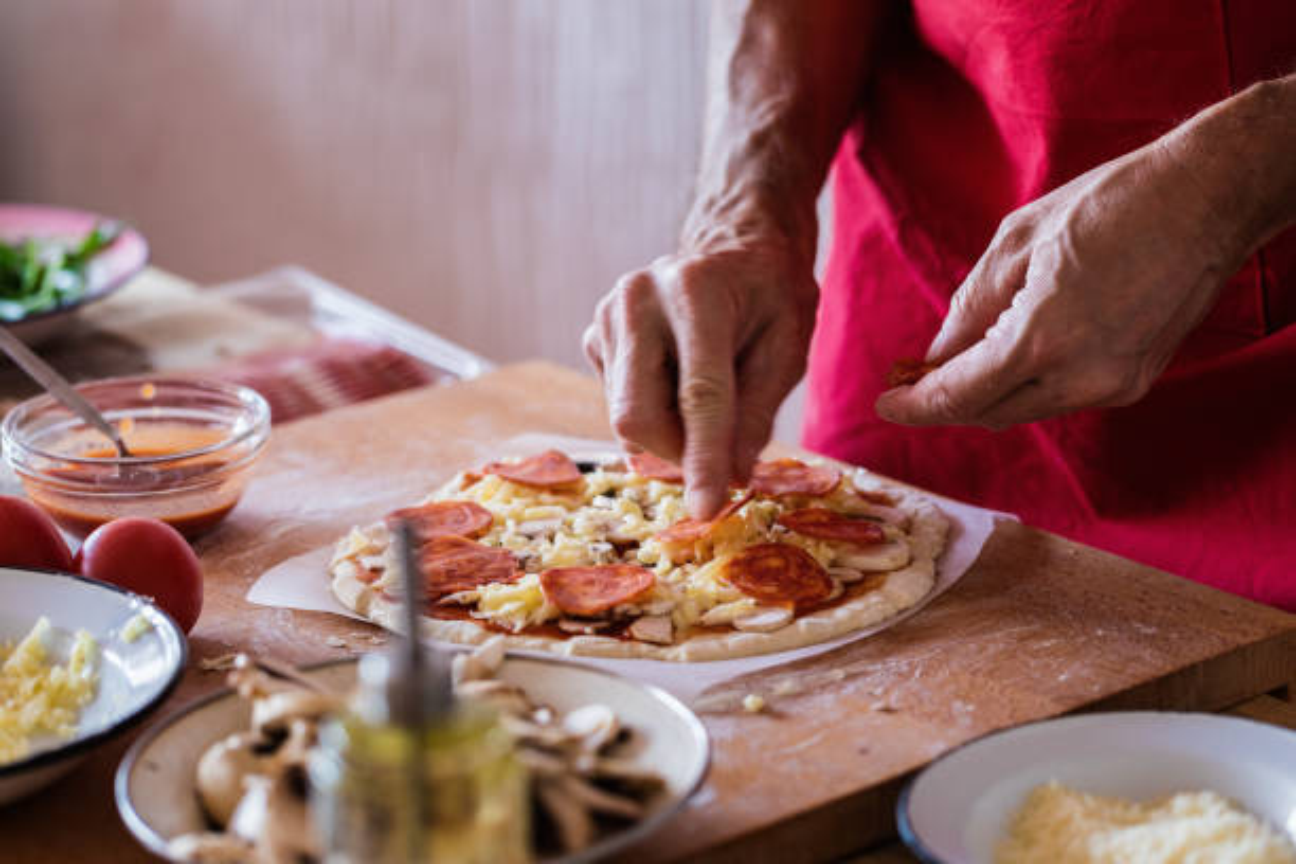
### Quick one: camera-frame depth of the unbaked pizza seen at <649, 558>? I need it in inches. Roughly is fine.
It's roughly 44in from the lens.

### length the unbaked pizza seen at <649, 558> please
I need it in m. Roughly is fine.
It's about 0.29m long.

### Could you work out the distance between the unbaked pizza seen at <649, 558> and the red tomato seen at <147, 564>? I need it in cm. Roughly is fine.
approx 24cm

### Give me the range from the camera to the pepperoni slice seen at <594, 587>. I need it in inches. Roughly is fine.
Depth: 42in.

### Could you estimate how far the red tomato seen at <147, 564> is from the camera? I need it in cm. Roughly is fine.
Depth: 103cm.

